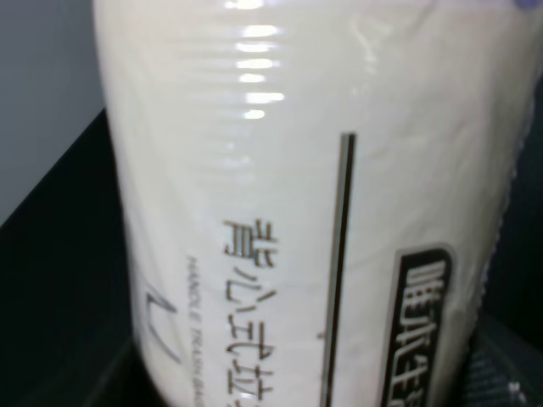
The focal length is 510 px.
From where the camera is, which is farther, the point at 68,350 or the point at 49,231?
the point at 49,231

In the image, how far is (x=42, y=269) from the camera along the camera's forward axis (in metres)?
0.47

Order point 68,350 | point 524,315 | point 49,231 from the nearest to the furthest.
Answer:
point 524,315 → point 68,350 → point 49,231

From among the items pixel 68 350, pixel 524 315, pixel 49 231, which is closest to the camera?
pixel 524 315

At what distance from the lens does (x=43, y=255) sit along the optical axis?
472mm

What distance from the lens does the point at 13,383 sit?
0.41 meters

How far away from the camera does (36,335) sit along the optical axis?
1.418 feet

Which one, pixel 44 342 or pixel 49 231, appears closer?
pixel 44 342

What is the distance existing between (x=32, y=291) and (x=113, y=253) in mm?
75

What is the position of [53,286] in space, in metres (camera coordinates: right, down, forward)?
(-0.189, 0.074, 0.453)

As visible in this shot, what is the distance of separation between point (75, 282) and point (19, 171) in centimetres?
15.6

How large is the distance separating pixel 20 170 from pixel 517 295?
469mm

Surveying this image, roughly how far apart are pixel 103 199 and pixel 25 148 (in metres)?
0.11

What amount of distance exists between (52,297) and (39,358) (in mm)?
52

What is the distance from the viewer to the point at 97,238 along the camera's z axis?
471 mm

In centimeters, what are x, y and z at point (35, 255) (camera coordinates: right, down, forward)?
(-21.5, 5.0, 47.4)

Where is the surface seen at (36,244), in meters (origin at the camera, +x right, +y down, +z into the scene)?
(-0.216, 0.040, 0.481)

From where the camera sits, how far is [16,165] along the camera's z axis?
530 millimetres

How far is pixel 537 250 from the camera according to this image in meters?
0.38

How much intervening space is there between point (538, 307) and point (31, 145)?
1.594 feet

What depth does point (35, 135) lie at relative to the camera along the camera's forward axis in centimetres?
54.2

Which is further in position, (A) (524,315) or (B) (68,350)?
(B) (68,350)

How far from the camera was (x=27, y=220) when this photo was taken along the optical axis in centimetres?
50.0
